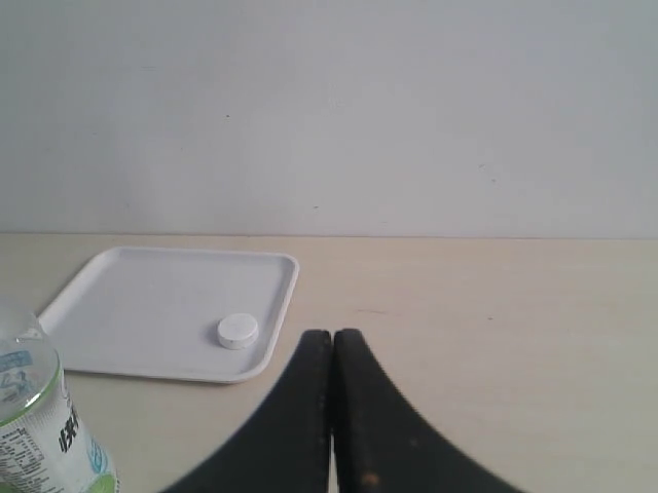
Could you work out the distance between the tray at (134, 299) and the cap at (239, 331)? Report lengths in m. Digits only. 0.149
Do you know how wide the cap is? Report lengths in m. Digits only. 0.042
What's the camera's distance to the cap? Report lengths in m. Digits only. 0.503
